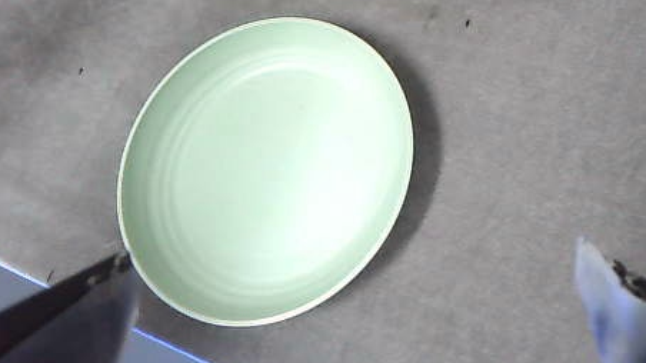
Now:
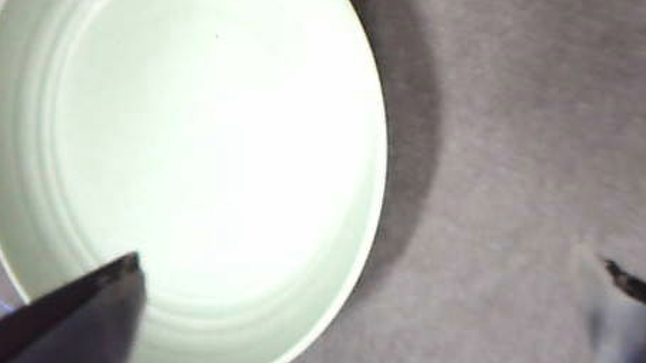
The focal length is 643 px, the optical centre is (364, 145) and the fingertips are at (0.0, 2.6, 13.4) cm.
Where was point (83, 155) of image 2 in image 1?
[193, 186]
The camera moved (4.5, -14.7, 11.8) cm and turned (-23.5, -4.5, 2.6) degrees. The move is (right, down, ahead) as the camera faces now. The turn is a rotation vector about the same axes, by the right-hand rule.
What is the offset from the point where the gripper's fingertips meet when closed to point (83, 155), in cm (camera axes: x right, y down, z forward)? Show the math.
Same point in image 1: (193, 186)
Lens distortion: small
Without the rotation = (193, 186) rotated by (23.5, 4.5, -2.6) degrees = (234, -78)
Shift in y = -78 - 155 = -233 px
Pixels from centre = -78 - 145 = -223 px
Depth = (focal length * move down - pixels from centre * move ahead) / shift = (643 * (-14.7) - (-223) * 11.8) / (-233) = (-9452.1 - (-2631.4)) / (-233) = -6820.7 / (-233) = 29.3 cm
Right of the camera = (x - centre x) * depth / focal length = (83 - 364) * 29.3 / 643 = -12.8 cm
Down from the camera = (y - centre y) * depth / focal length = (155 - 145) * 29.3 / 643 = 0.5 cm
Offset = (right, down, depth) - fingertips = (-12.8, 0.5, 29.3) - (0.0, 2.6, 13.4) = (-12.8, -2.1, 15.9) cm
Between the fingers? no
